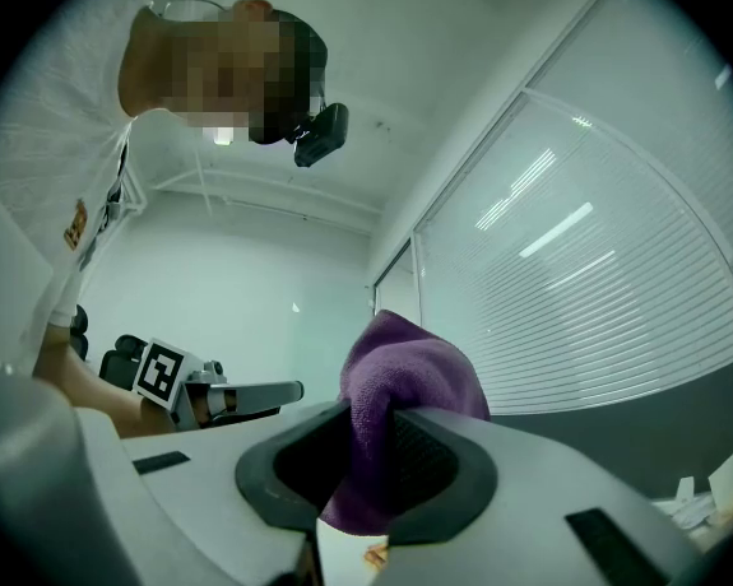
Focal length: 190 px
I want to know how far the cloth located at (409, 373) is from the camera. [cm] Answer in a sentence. The range from the camera to the cloth located at (409, 373) is 10.1 centimetres.
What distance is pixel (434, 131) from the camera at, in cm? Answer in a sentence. The camera is separated from pixel (434, 131) by 157.3 centimetres.
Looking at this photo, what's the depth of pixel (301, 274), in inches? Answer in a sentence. Pixel (301, 274) is at a depth of 92.6 inches.
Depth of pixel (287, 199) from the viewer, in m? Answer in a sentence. The camera is separated from pixel (287, 199) by 2.598 metres.
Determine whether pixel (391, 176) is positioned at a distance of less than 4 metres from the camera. Yep.
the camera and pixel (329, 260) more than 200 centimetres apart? Yep.
